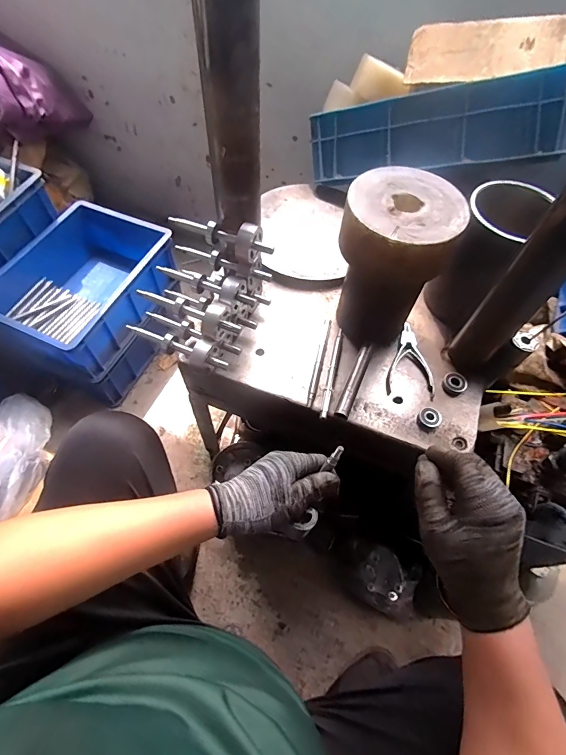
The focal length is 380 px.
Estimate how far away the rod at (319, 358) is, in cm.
59.7
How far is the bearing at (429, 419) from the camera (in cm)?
56.0
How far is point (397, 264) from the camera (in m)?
0.488
